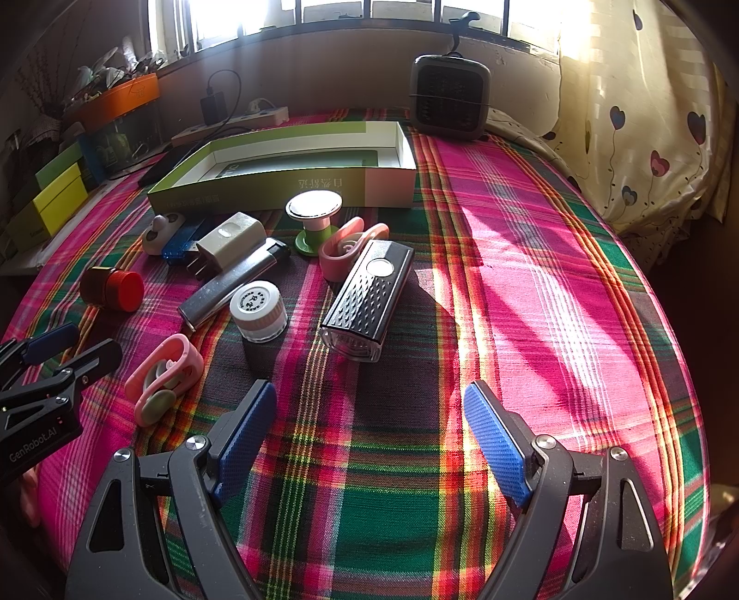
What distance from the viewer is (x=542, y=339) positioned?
0.134m

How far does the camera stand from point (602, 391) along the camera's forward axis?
11.1 centimetres

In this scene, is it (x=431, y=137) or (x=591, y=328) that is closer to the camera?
(x=591, y=328)

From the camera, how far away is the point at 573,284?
0.527 feet

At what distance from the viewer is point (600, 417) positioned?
102 millimetres

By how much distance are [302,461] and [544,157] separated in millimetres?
522

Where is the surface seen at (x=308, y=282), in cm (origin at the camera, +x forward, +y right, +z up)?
(16.2, -3.4, 1.6)

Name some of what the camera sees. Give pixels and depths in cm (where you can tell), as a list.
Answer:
- white jar (259, 309): 12.6 cm
- curtain (647, 116)
- black light (370, 296): 12.6 cm
- small black heater (451, 104): 31.2 cm

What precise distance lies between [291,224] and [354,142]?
16.8cm

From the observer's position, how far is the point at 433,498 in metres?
0.089

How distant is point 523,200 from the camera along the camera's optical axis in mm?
234

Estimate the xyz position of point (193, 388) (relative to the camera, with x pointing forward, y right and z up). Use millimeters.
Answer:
(117, -86, -39)

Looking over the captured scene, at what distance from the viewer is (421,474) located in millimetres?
96

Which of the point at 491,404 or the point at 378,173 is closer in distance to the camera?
the point at 491,404

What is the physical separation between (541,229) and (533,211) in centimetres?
3.2

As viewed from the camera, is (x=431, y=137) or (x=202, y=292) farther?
(x=431, y=137)

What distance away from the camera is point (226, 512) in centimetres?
8.2

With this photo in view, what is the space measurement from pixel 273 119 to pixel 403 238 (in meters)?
0.416
